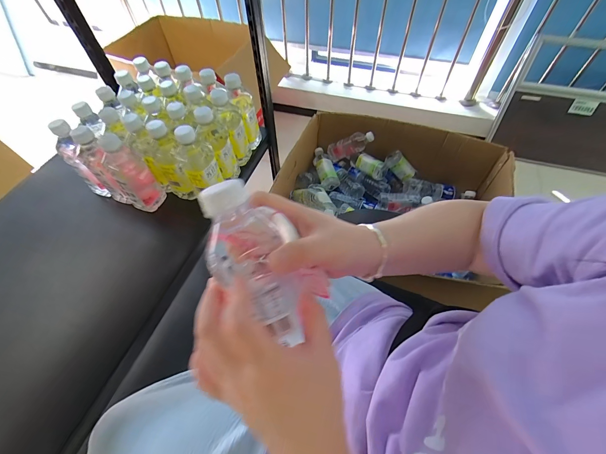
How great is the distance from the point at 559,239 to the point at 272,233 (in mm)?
235

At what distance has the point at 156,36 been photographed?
1.592 metres

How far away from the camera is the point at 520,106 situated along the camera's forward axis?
1.256m

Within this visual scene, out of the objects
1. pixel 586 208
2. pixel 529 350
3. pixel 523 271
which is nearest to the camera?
pixel 529 350

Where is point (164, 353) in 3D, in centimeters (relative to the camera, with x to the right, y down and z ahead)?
(-32.5, 29.8, 66.2)

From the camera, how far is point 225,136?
1.919ft

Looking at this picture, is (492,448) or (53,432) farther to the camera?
(53,432)

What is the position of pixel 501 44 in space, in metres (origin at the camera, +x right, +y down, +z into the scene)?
(0.910, -0.836, 1.284)

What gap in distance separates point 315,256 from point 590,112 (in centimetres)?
165.4

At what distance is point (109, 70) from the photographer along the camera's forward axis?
762mm

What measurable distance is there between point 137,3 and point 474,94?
2.035m

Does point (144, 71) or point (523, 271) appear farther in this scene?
point (144, 71)

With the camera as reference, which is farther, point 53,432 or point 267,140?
point 267,140

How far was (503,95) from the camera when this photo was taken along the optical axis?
1.388 metres

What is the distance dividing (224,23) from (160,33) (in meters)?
0.424

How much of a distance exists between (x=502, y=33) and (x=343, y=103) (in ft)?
2.391

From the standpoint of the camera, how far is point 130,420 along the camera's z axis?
1.317ft

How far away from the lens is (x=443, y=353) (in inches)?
11.21

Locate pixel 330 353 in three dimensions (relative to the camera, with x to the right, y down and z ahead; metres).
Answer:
(0.019, 0.088, 0.194)

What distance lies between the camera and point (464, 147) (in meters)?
0.871

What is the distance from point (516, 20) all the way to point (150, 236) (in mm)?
1680

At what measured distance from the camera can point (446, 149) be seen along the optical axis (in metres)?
0.918

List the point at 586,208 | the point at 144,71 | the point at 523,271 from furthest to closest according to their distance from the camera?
1. the point at 144,71
2. the point at 523,271
3. the point at 586,208
